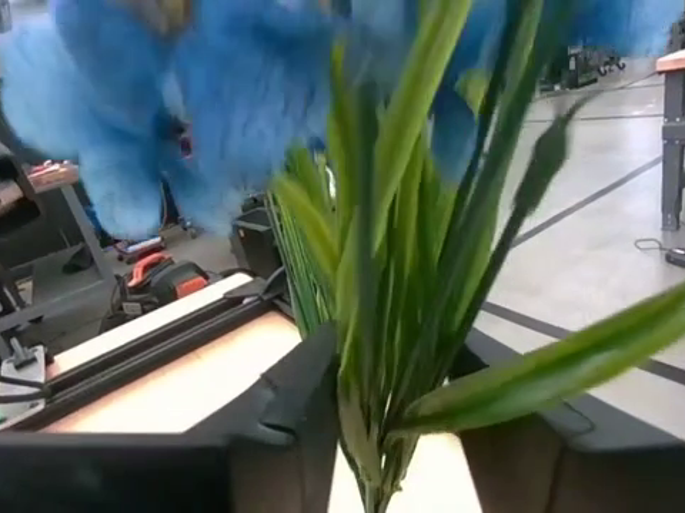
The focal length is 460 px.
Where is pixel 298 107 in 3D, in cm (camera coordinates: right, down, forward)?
(-0.9, -3.0, 9.4)

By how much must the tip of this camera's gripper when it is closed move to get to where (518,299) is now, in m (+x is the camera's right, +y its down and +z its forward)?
(0.782, 0.177, 1.951)

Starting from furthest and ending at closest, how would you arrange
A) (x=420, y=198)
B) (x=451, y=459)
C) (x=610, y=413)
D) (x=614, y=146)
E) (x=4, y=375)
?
1. (x=614, y=146)
2. (x=4, y=375)
3. (x=451, y=459)
4. (x=420, y=198)
5. (x=610, y=413)

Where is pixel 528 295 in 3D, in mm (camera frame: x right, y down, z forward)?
(847, 178, 2075)

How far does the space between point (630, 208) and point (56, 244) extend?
3.472 m

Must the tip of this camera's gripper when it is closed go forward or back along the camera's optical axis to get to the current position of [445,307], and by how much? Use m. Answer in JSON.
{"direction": "back", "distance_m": 0.019}

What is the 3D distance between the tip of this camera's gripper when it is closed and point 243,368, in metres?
0.446

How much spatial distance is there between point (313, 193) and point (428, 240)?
0.096 feet

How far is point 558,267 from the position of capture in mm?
2221

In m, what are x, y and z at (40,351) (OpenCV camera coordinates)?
(-0.410, 0.129, 0.634)

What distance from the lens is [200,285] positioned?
181.4cm

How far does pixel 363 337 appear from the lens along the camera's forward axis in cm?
9.1

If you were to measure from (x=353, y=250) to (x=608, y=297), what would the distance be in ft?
6.999

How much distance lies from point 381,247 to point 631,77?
6004 millimetres

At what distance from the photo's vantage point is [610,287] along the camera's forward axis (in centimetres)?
196.1

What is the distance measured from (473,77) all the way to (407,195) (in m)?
0.024

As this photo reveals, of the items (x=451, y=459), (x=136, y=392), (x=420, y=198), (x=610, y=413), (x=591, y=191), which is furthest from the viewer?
(x=591, y=191)

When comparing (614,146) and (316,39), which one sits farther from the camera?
(614,146)

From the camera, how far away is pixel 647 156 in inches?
128.06

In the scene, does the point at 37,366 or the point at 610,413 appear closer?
the point at 610,413

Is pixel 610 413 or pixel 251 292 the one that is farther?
pixel 251 292

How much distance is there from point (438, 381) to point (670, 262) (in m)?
2.389

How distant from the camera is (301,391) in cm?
7.0

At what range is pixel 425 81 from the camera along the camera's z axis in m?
0.077

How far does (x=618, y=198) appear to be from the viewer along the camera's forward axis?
273.7 cm

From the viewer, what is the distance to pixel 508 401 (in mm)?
71

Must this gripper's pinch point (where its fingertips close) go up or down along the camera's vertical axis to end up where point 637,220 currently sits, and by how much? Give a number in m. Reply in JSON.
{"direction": "up", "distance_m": 0.216}
